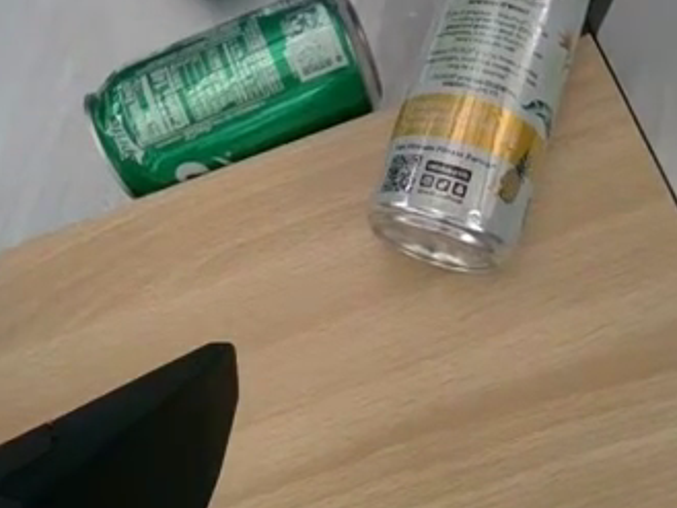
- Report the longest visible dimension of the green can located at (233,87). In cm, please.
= 12.3
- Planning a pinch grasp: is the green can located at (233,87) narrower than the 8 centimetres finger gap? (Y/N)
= Y
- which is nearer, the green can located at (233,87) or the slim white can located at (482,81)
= slim white can
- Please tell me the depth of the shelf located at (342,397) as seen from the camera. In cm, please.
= 26.5
